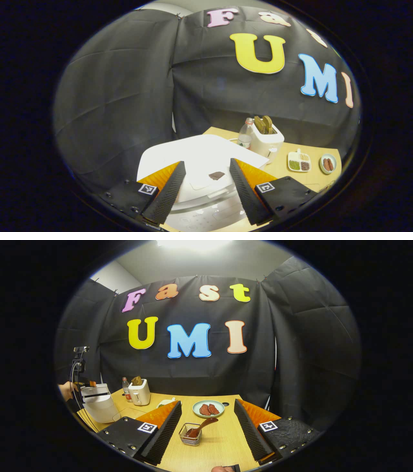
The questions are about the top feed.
**Quick check: how far is the spot at (133, 166) from the plastic bottle at pixel (246, 134), in m?**
0.898 m.

**Tell me how far into the scene the plastic bottle at pixel (246, 134) sits, measured from the camera. Answer in m.**
0.427 m.

**What depth would a depth sensor at the camera report for the spot at (274, 116), in m?**
0.542 m.

**Give the depth of the white toaster at pixel (266, 141) relative to the camera. Answer in m.**
0.355 m.

**what is distance between the spot at (227, 40) and the white toaster at pixel (266, 141)
Answer in m.**
0.716 m.

**Which has the larger depth value, the spot at (167, 82) or the spot at (132, 130)?**
The spot at (167, 82).

**Which is further off, the spot at (154, 122) or the spot at (227, 40)?**
The spot at (154, 122).

